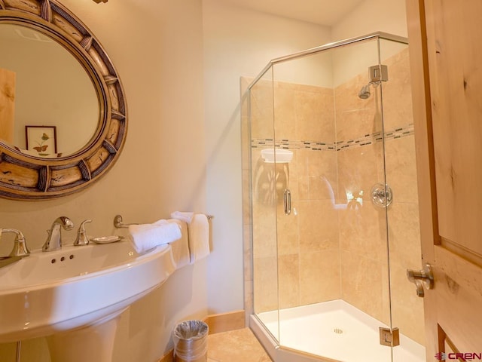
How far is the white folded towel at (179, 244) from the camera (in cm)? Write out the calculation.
Endpoints: (177, 219), (180, 267)
True span ≈ 27.5 cm
Span in pixels = √((180 − 177)² + (267 − 219)²) = 48 px
Focal length ≈ 230 px
Distance from the camera = focal length × true span ÷ span in pixels = 230 × 27.5 ÷ 48 = 131.8 cm
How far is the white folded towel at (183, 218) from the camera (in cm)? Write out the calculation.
Endpoints: (170, 215), (193, 217)
True span ≈ 13.7 cm
Span in pixels = √((193 − 170)² + (217 − 215)²) = 23 px
Distance from the camera = focal length × true span ÷ span in pixels = 230 × 13.7 ÷ 23 = 137.0 cm
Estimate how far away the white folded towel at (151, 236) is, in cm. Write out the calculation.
Endpoints: (131, 241), (178, 224)
True span ≈ 21.5 cm
Span in pixels = √((178 − 131)² + (241 − 224)²) = 50 px
Distance from the camera = focal length × true span ÷ span in pixels = 230 × 21.5 ÷ 50 = 98.9 cm
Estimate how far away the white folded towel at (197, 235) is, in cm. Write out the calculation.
Endpoints: (198, 213), (200, 259)
True span ≈ 28.2 cm
Span in pixels = √((200 − 198)² + (259 − 213)²) = 46 px
Distance from the camera = focal length × true span ÷ span in pixels = 230 × 28.2 ÷ 46 = 141.0 cm
